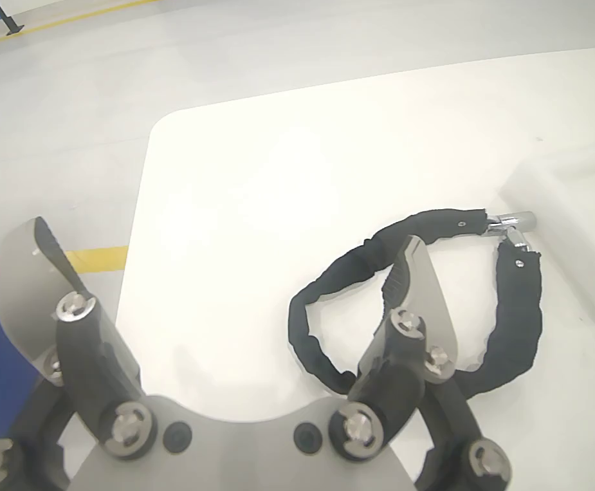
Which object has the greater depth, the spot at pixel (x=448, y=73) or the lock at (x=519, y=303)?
The spot at pixel (x=448, y=73).
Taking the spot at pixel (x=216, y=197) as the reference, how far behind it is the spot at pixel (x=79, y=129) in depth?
1070 mm.
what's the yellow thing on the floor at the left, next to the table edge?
a yellow floor line
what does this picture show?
a gripper's two fingers reach over a white table where a black fabric-covered chain lock lies in a loop, with a grey floor behind.
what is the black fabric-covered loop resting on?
it's resting on a white table.
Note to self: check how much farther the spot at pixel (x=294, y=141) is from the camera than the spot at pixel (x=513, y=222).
97 mm.
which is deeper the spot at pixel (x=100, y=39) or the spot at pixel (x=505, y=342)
The spot at pixel (x=100, y=39).
